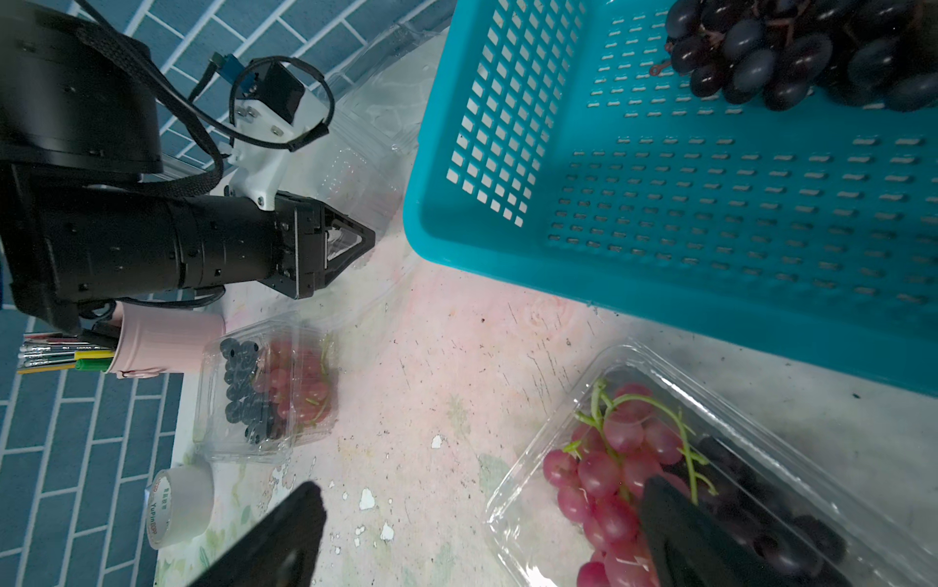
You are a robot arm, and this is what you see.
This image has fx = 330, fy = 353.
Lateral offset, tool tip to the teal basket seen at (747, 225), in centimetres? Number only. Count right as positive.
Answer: 16.1
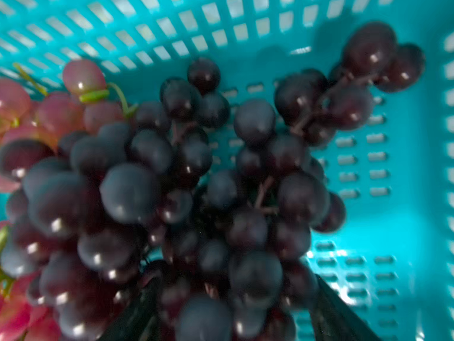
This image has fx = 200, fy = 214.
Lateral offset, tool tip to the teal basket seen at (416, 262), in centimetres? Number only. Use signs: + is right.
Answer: 10.3
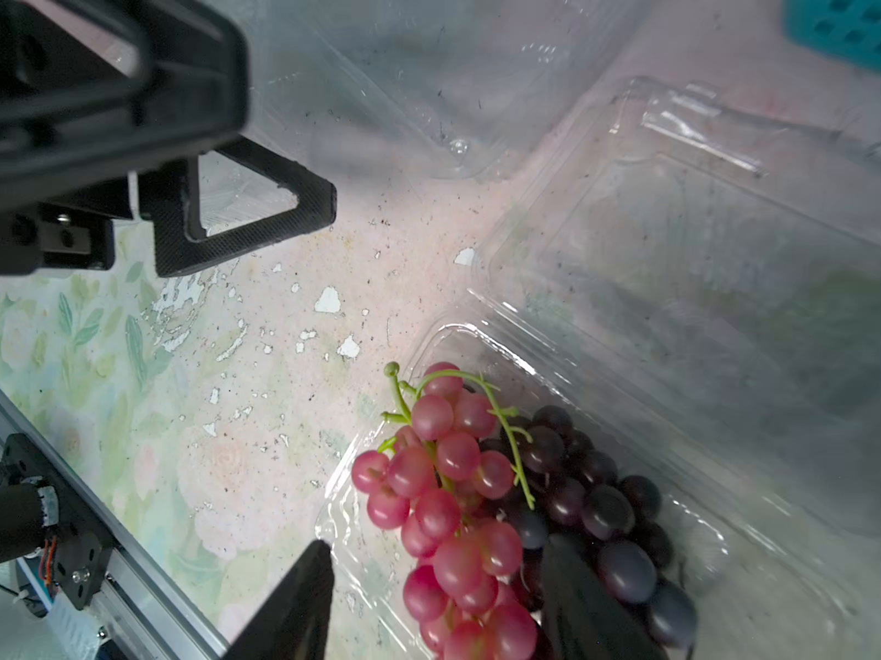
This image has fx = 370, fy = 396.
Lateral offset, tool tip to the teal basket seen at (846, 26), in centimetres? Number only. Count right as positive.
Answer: 17.6
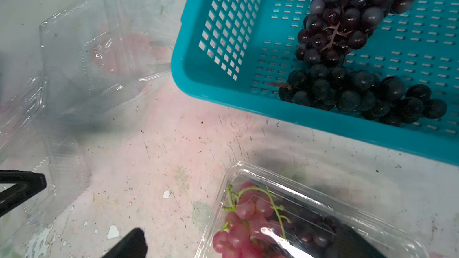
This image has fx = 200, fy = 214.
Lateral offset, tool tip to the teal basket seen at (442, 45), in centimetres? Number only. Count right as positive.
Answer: 22.4
